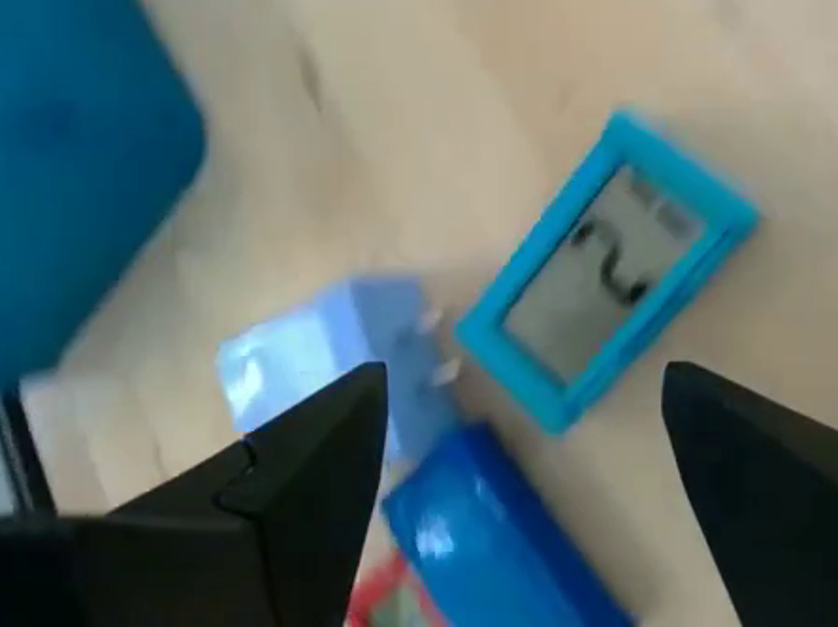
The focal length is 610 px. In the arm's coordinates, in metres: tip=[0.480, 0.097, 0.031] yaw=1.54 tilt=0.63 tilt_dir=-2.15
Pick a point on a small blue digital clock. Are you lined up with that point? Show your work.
Small blue digital clock: at (637, 232)
Spot straight below the gripper: (594, 364)
Offset right in the picture ~ 0.008 m
Offset up in the picture ~ 0.028 m
Picture right, in the arm's axes = (cos(yaw), sin(yaw)) = (cos(1.54), sin(1.54)) = (0.031, 1.000)
Picture up, in the arm's axes = (-sin(yaw), cos(yaw)) = (-1.000, 0.031)
Move = offset right * picture right + offset up * picture up = 0.008 * (0.031, 1.000) + 0.028 * (-1.000, 0.031) = (-0.028, 0.009) m
New position = tip + move = (0.480, 0.097) + (-0.028, 0.009) = (0.452, 0.106) m
Distance to move = sqrt((-0.028)**2 + 0.009**2) = 0.029 m
Lined up (within 0.02 m)? 0.029 >= 0.02, so no
